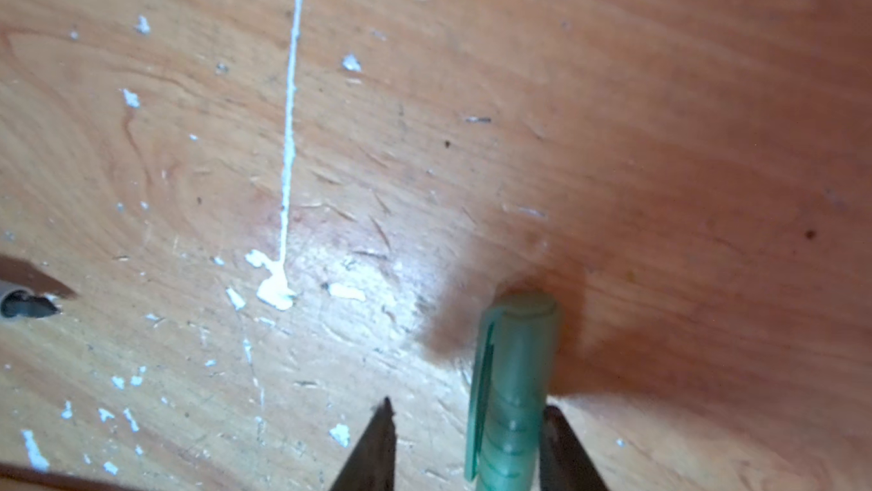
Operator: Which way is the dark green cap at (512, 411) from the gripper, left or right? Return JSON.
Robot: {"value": "right"}
